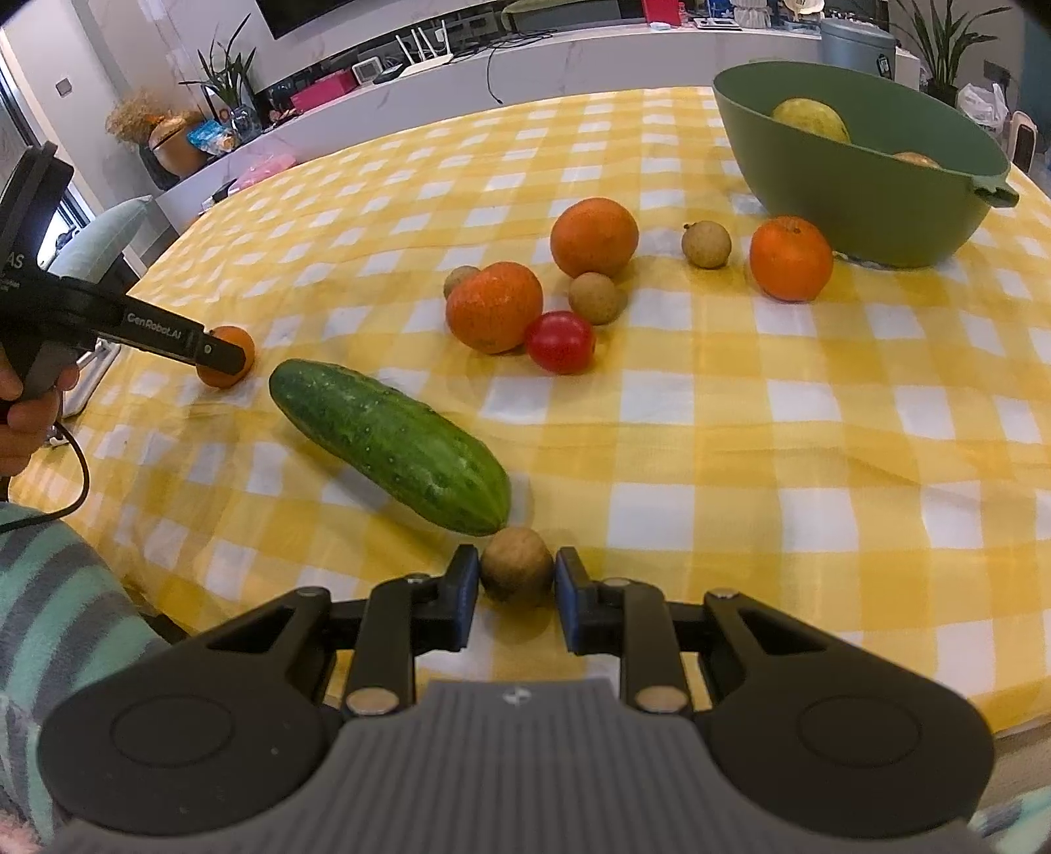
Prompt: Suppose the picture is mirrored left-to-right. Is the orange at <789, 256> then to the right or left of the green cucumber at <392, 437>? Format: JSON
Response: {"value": "left"}

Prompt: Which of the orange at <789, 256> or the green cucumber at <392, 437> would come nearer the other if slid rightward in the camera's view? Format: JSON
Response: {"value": "the green cucumber"}

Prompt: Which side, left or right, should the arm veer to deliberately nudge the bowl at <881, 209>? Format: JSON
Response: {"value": "right"}

